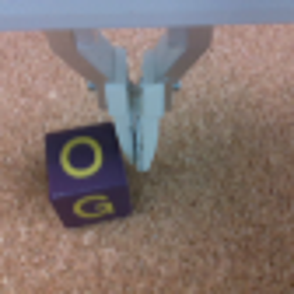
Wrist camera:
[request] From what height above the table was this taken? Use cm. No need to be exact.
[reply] 18 centimetres
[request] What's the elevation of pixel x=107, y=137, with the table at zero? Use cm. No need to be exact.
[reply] 3 centimetres
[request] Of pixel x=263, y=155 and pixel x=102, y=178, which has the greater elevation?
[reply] pixel x=102, y=178
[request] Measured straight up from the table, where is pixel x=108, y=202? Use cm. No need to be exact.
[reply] 2 centimetres
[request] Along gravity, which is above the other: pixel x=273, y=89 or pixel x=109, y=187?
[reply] pixel x=109, y=187
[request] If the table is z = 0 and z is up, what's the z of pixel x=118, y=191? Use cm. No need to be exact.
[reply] 3 centimetres
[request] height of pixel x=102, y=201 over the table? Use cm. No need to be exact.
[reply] 2 centimetres
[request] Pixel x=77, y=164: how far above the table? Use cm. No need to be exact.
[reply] 3 centimetres
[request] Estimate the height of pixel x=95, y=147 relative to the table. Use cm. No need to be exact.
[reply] 3 centimetres
